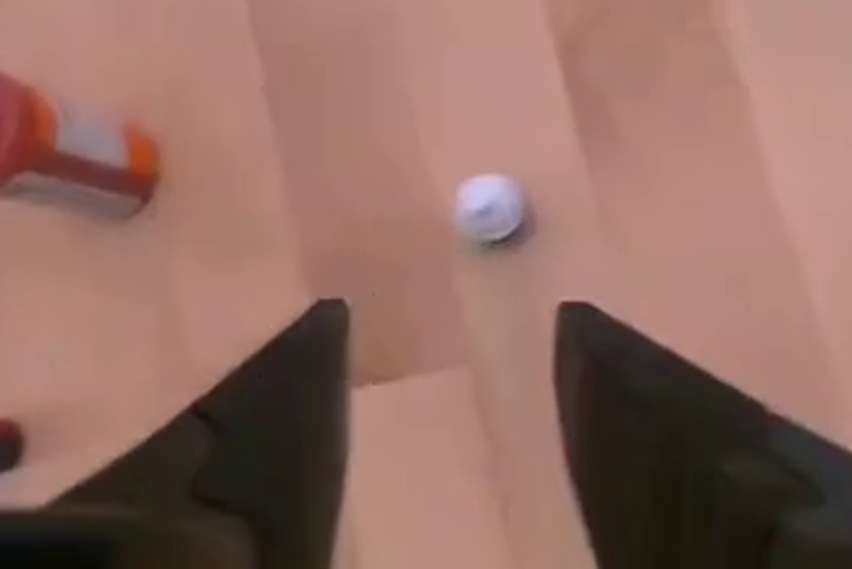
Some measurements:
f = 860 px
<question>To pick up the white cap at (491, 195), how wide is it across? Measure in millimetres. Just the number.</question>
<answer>18</answer>
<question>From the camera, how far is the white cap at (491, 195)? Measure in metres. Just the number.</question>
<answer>0.218</answer>
